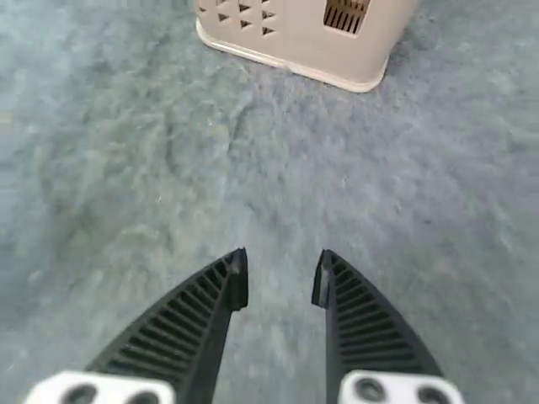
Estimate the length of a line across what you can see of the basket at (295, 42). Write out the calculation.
Real span ≈ 12.9 cm
Edge pixels: (207, 46), (393, 46)
Span in the image = 393 − 207 = 186 px
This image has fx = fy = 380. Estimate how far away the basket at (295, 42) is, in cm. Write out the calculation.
Distance = focal length × real span ÷ span in the image = 380 × 12.9 ÷ 186 = 26.4 cm
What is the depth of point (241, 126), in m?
0.265
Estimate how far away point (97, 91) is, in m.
0.273
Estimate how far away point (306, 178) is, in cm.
25.7
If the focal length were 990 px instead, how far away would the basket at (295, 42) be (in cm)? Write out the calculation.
Distance = focal length × real span ÷ span in the image = 990 × 12.9 ÷ 186 = 68.7 cm
